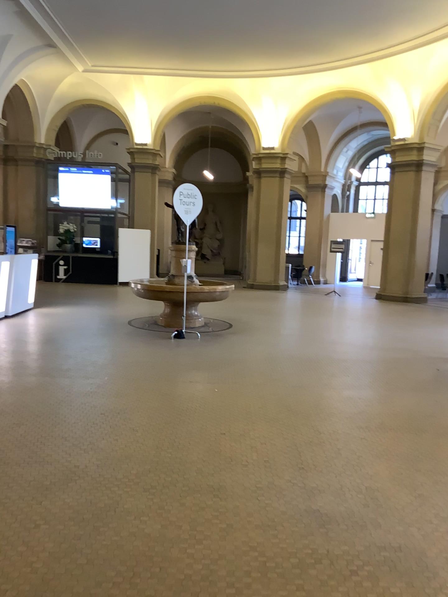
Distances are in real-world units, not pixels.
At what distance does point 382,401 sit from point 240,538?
273cm

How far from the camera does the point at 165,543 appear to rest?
251cm

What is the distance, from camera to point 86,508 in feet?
9.16

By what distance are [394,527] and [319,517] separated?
410 mm

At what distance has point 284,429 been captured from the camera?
4113mm

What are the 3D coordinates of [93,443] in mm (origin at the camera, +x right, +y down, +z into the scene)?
(-963, 1122, 3672)

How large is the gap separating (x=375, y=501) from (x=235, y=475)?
2.90 feet

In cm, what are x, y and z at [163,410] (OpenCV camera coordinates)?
(-53, 106, 442)

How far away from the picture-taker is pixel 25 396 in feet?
15.0

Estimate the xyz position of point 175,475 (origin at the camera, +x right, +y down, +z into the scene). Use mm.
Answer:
(-313, 1197, 3221)

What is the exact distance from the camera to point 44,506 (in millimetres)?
2799

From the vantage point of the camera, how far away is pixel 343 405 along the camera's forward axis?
15.4 feet

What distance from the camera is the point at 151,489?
3029 millimetres

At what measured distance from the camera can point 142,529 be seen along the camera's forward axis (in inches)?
103

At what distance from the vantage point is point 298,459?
3557 mm
